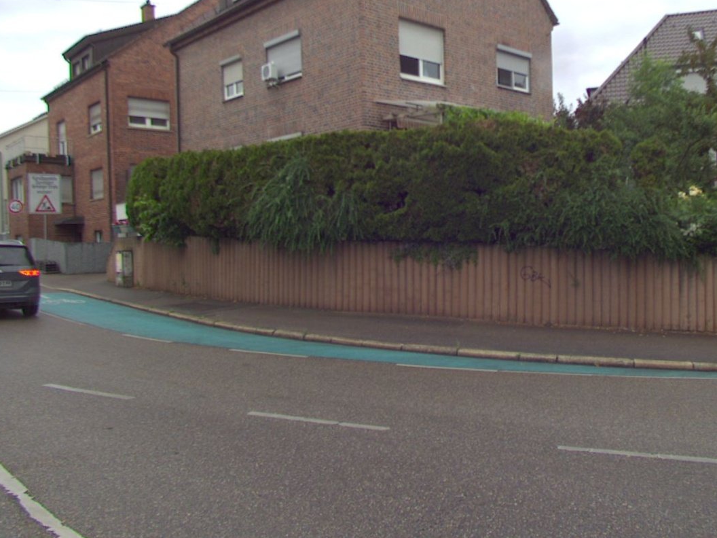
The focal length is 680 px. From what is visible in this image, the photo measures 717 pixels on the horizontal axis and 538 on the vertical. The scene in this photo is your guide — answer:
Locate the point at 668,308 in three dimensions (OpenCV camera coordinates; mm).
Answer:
(6290, 789, 13147)

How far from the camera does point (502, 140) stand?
13377 mm

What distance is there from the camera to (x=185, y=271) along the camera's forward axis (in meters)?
19.7

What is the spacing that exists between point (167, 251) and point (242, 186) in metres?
5.14

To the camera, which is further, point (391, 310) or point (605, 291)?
point (391, 310)

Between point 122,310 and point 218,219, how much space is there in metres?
3.35

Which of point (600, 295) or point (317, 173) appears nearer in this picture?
point (600, 295)

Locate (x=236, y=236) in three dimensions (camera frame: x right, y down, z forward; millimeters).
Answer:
(-3001, -810, 17465)

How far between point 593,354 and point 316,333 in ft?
16.7

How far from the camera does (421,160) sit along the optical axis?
14009 mm

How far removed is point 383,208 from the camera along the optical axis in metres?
14.7

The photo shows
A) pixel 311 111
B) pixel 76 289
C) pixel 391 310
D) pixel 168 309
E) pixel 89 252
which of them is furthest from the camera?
pixel 89 252

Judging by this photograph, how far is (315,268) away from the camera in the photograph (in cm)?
1607

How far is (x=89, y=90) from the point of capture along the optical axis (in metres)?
32.0

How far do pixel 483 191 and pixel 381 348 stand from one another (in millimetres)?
4537

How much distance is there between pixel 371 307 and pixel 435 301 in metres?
1.51

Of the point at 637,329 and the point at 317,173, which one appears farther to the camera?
the point at 317,173

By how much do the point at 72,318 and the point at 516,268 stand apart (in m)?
9.93

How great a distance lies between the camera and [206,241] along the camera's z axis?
734 inches

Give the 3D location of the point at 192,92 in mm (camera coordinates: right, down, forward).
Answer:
(-5792, -6097, 24613)

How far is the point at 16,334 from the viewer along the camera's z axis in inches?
527

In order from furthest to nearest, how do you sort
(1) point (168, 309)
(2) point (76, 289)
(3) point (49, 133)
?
1. (3) point (49, 133)
2. (2) point (76, 289)
3. (1) point (168, 309)

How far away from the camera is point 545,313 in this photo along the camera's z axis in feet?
45.1
